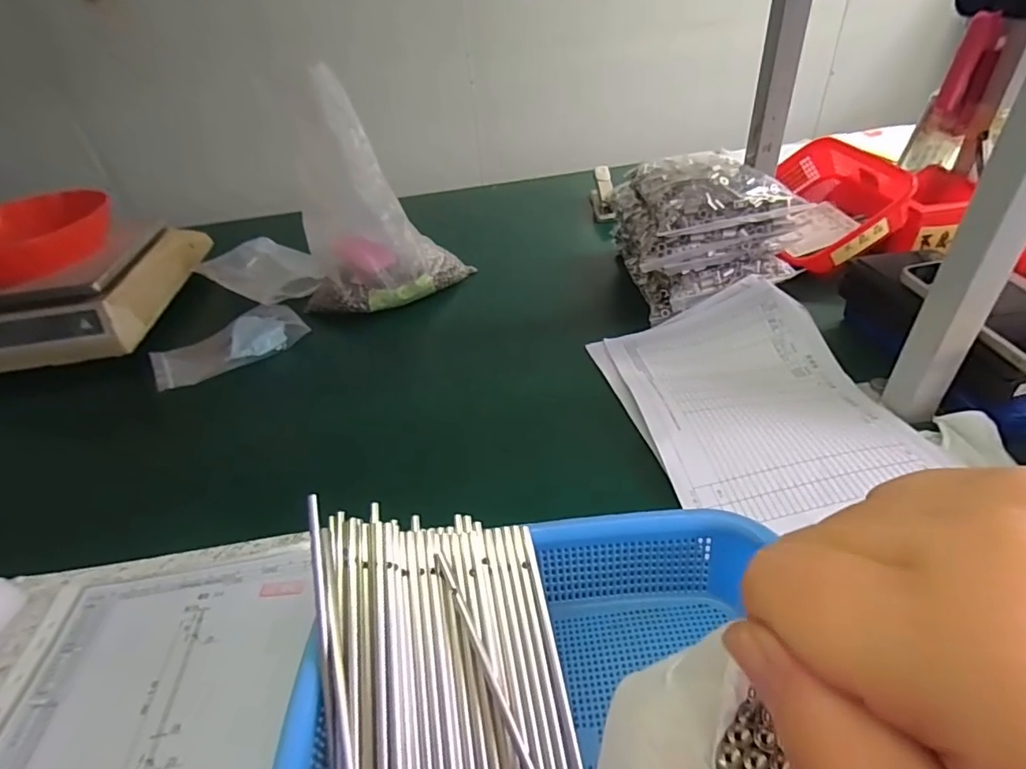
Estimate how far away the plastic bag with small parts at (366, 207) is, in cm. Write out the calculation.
Edge pixels: (311, 65), (466, 278)
Physical span ≈ 34.1 cm
Span in pixels = √((466 - 311)² + (278 - 65)²) = 263 px
Focal length ≈ 520 px
Depth = focal length × physical span / span in pixels = 520 × 34.1 / 263 = 67.4 cm
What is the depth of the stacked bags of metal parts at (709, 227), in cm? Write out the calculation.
Edge pixels: (626, 268), (807, 205)
Physical span ≈ 24.0 cm
Span in pixels = √((807 - 626)² + (268 - 205)²) = 192 px
Depth = focal length × physical span / span in pixels = 520 × 24.0 / 192 = 65.0 cm
